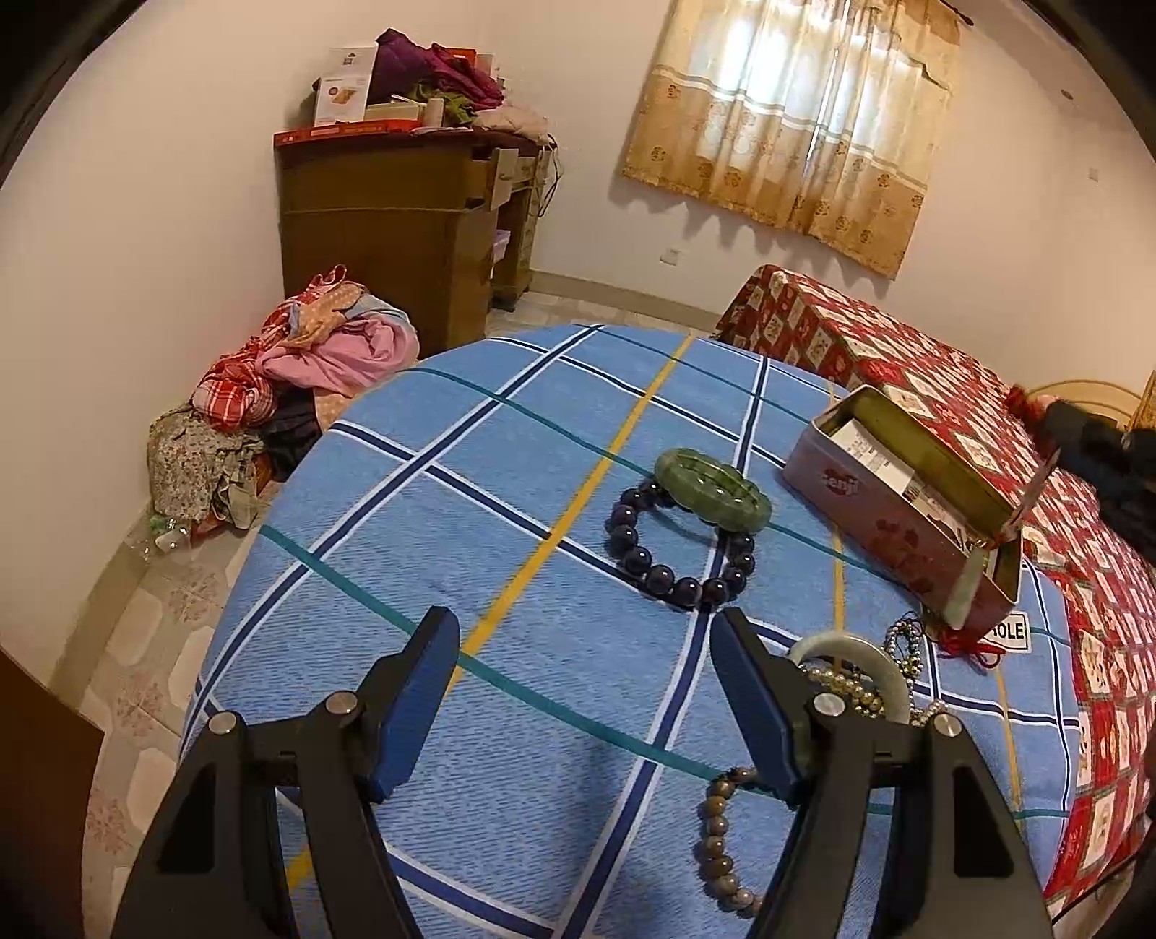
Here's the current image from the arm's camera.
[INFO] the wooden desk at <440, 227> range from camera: 0.899 m
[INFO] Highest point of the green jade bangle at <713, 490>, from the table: 0.022 m
